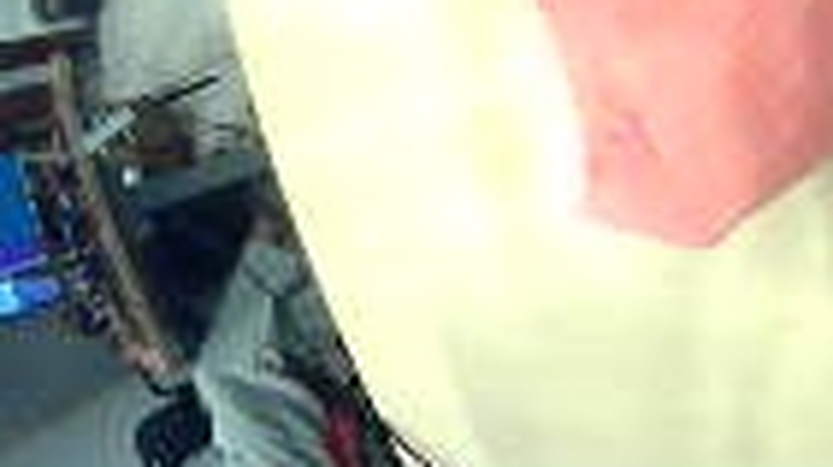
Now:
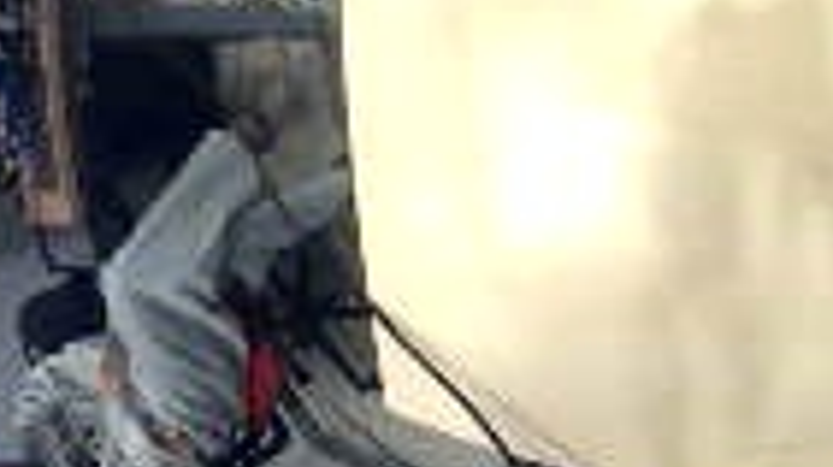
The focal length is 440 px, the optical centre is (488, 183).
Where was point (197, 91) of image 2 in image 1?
[245, 209]
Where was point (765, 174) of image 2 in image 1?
[579, 359]
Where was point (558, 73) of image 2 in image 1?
[434, 296]
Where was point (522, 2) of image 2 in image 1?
[398, 249]
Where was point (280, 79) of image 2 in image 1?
hidden
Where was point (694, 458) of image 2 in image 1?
out of view
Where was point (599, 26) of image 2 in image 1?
[446, 266]
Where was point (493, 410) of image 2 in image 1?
out of view
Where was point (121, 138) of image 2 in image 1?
[188, 266]
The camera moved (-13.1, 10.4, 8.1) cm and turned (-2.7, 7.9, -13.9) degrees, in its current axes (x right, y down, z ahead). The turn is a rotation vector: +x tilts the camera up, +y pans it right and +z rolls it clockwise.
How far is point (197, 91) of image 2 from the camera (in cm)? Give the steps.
Match in image 1: (245, 209)
Lens distortion: too large to triangulate
Depth by eye ~ 147.9 cm
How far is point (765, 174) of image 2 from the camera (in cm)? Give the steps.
Match in image 1: (579, 359)
Lens distortion: too large to triangulate
Depth by eye ~ 18.0 cm
